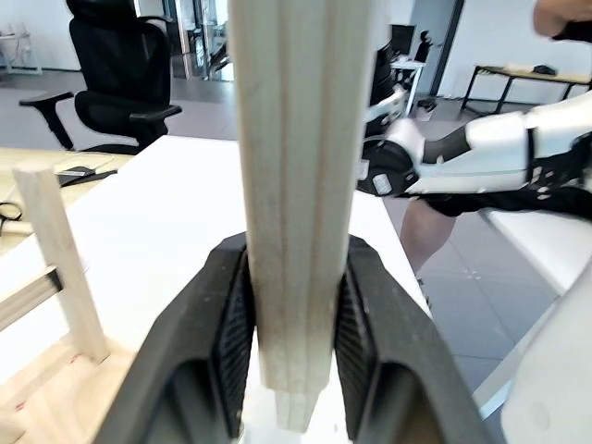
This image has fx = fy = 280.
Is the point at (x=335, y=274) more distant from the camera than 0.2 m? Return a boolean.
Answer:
false
